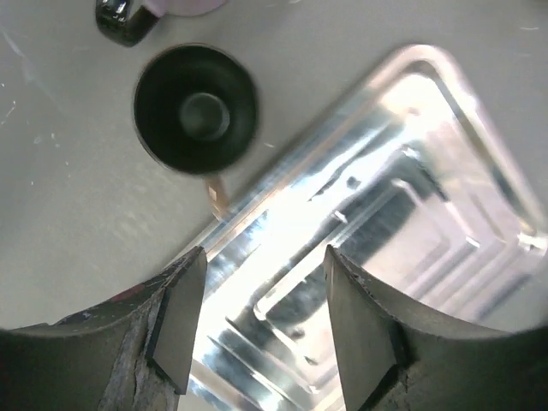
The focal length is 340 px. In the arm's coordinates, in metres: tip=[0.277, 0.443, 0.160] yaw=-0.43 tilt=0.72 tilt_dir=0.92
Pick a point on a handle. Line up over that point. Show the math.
Handle: pixel (126, 30)
Where the gripper would land: (238, 207)
Gap right in the image ≈ -0.064 m
Gap up in the image ≈ 0.106 m
Image right, in the arm's axes = (cos(yaw), sin(yaw)) = (cos(-0.43), sin(-0.43)) = (0.909, -0.417)
Image up, in the arm's axes = (-sin(yaw), cos(yaw)) = (0.417, 0.909)
Move = gap right · image right + gap up · image up = -0.064 · (0.909, -0.417) + 0.106 · (0.417, 0.909) = (-0.014, 0.123) m
Goal = tip + move = (0.277, 0.443) + (-0.014, 0.123) = (0.263, 0.566) m
Distance to move = √((-0.014)² + 0.123²) = 0.124 m
Already lined up (within 0.02 m)? 0.124 ≥ 0.02, so no
